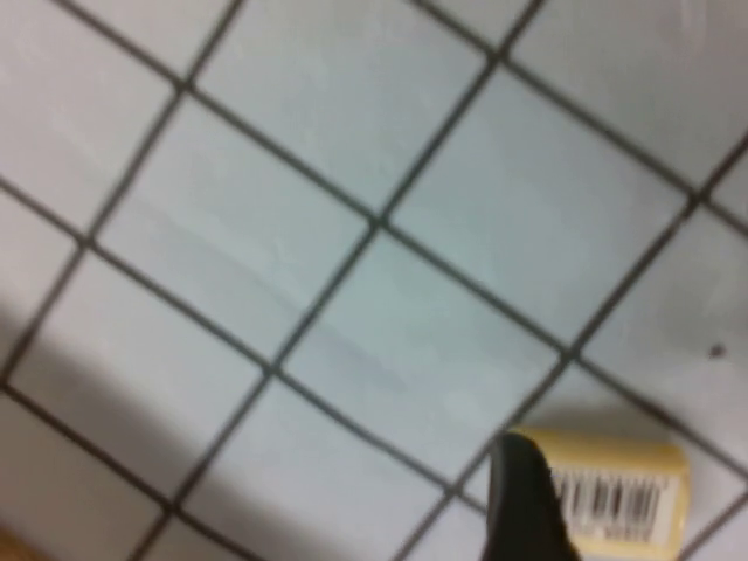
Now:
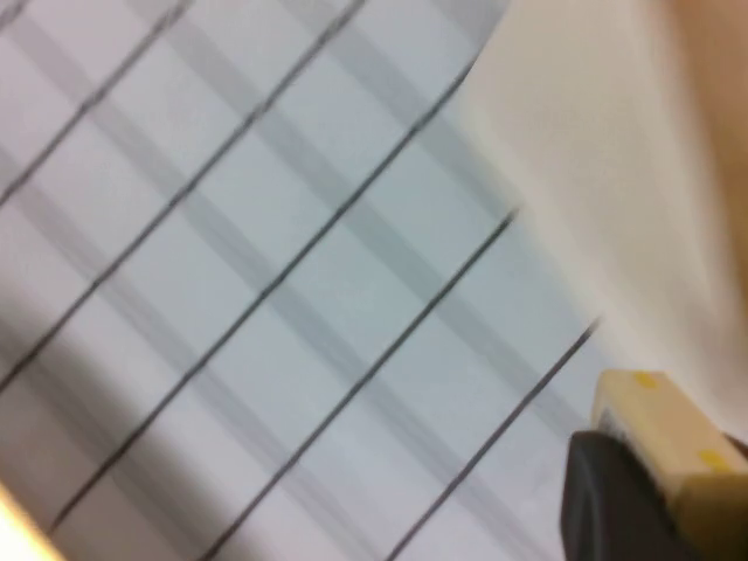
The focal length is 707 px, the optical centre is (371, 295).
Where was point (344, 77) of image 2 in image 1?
out of view
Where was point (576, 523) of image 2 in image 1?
on the gripper
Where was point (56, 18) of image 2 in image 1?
out of view
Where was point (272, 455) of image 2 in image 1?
[288, 293]
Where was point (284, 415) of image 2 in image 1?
[295, 231]
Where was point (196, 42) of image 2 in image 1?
out of view
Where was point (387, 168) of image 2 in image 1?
out of view
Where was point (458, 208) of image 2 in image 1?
out of view
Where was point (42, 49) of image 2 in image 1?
out of view
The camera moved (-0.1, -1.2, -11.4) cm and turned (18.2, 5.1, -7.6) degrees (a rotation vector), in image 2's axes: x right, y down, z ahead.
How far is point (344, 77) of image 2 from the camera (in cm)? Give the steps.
Same point in image 1: out of view, so can't triangulate
Estimated depth ≈ 32.9 cm
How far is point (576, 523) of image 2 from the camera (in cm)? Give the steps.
Same point in image 1: it moves with the camera, so can't triangulate
Estimated depth ≈ 10.8 cm
